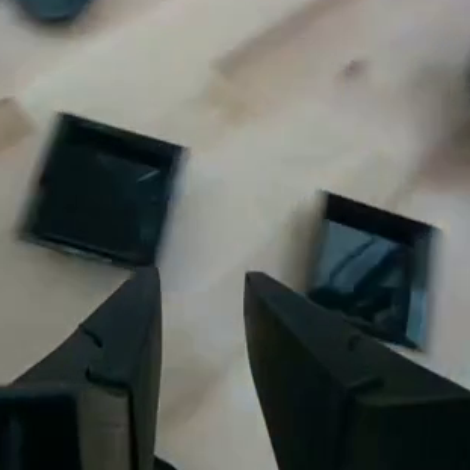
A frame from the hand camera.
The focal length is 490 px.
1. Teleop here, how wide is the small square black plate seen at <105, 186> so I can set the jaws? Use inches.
2 in
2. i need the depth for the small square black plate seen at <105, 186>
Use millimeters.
226 mm
